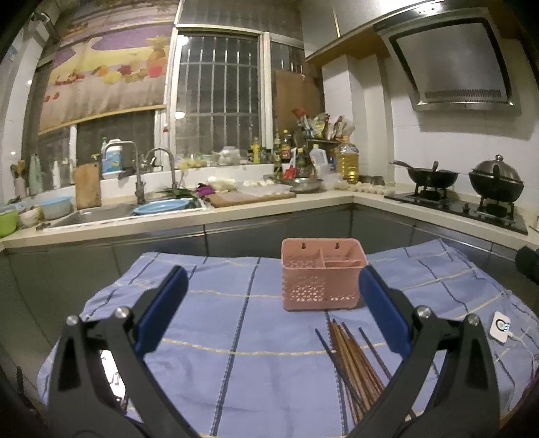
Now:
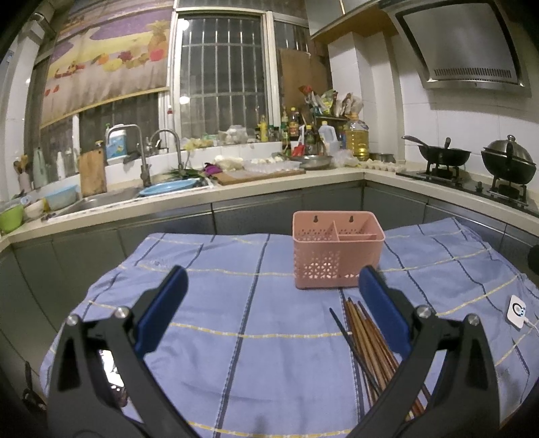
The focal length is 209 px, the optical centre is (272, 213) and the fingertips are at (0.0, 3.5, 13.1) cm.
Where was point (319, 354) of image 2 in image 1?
[305, 370]
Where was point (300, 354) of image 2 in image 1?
[288, 370]
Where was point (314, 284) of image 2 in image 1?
[301, 306]
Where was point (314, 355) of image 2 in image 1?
[300, 371]
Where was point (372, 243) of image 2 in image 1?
[356, 269]
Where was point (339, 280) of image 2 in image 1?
[325, 303]
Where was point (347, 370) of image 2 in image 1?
[330, 384]
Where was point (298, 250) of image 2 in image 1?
[286, 275]
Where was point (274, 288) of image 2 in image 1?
[264, 309]
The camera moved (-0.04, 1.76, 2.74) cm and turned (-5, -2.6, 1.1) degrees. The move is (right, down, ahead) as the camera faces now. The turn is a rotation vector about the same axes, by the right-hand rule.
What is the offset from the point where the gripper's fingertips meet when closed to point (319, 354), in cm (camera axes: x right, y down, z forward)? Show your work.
In image 1: (305, 370)
Lens distortion: too large to triangulate
Estimated depth: about 23.2 cm
Right of the camera: about 6.4 cm
Down from the camera: about 19.4 cm
Offset = (right, down, depth) - fingertips = (6.4, 19.4, 23.2) - (0.0, 3.5, 13.1) = (6.4, 15.9, 10.1) cm
Between the fingers? no
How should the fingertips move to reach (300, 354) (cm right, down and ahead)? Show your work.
In image 1: (288, 370)
Lens distortion: too large to triangulate
Estimated depth: about 23.5 cm
Right of the camera: about 3.8 cm
Down from the camera: about 19.4 cm
Offset = (right, down, depth) - fingertips = (3.8, 19.4, 23.5) - (0.0, 3.5, 13.1) = (3.8, 15.9, 10.4) cm
Between the fingers? no
